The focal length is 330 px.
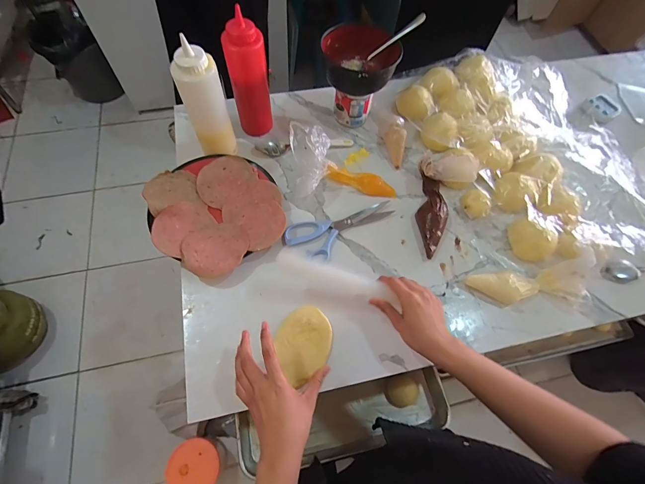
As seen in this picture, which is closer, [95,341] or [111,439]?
[111,439]

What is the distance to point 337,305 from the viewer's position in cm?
51.9

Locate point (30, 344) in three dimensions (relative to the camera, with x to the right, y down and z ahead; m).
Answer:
(-1.029, 0.359, 1.172)

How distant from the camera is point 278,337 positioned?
501mm

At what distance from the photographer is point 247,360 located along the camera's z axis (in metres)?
0.413

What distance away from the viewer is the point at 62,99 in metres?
1.810

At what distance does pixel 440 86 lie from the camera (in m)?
0.691

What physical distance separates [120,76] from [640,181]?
1950mm

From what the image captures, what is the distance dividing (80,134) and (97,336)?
1086 mm

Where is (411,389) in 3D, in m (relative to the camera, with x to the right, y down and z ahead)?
(0.183, 0.303, 0.684)

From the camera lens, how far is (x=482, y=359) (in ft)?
1.363

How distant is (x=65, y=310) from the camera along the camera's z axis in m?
1.326

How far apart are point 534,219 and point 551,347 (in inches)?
13.02

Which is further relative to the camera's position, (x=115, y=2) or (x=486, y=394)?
(x=115, y=2)

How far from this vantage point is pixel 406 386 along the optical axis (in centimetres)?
68.3

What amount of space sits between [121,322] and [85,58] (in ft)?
4.313

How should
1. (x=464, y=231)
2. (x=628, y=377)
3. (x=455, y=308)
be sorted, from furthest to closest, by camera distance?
(x=628, y=377) > (x=464, y=231) > (x=455, y=308)

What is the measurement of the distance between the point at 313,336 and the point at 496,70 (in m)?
0.691

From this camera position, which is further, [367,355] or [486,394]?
[367,355]

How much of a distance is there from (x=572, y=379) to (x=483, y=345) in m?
1.172

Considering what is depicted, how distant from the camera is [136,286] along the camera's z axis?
1338 millimetres

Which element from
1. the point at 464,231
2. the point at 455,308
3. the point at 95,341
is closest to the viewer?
the point at 455,308

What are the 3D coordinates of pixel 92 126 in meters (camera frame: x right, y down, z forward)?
(-1.210, -0.604, 1.749)
